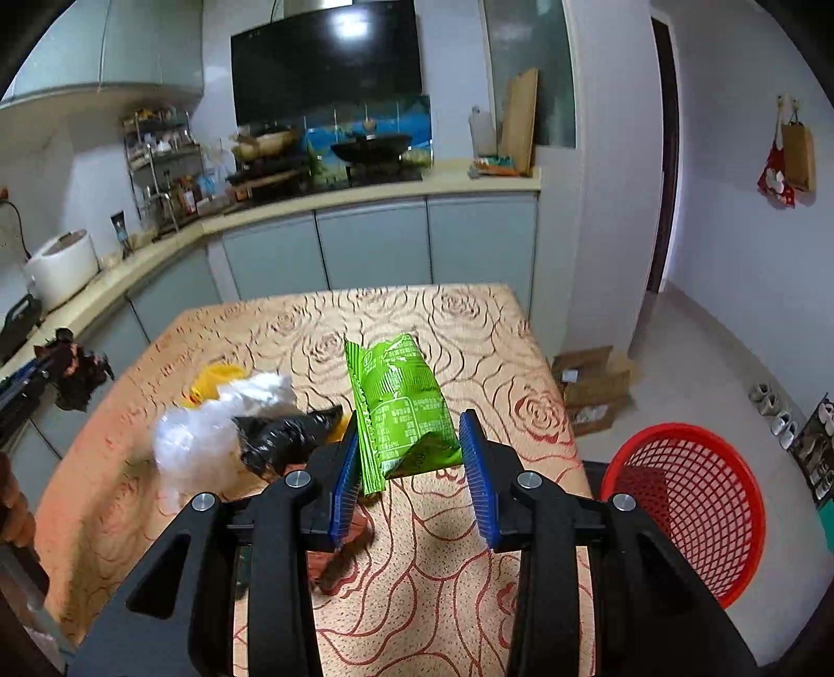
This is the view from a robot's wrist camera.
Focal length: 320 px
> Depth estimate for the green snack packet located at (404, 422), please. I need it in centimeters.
10.0
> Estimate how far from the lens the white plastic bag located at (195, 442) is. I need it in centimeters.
18.3
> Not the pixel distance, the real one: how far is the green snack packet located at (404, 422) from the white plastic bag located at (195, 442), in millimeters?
181
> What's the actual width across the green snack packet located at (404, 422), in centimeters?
3.1
